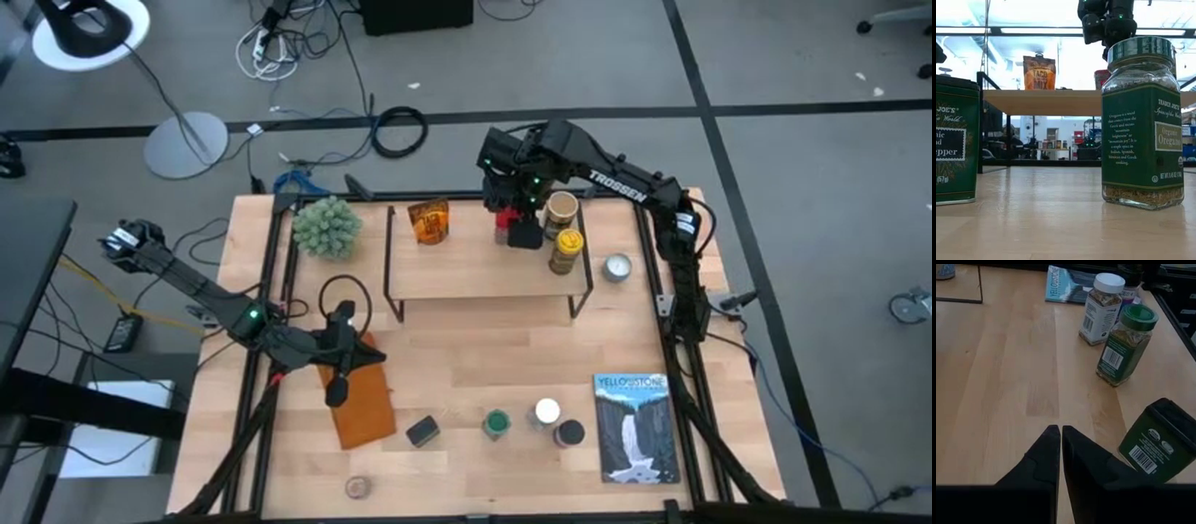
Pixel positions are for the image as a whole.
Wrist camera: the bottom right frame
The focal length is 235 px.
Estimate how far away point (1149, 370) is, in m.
0.381
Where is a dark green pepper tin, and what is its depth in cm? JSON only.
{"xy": [1165, 441], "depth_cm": 21.4}
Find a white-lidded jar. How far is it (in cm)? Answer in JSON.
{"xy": [1100, 307], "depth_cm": 36.0}
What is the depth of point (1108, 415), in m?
0.313
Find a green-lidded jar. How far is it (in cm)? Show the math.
Location: (1125, 343)
Edges: (1106, 380), (1145, 306)
Size in the image = √((1145 - 1106)² + (380 - 306)²) = 84 px
Actual size ≈ 11.0 cm
Distance = focal length · actual size / size in the image = 235 · 11.0 / 84 = 30.8 cm
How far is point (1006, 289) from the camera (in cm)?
52.7
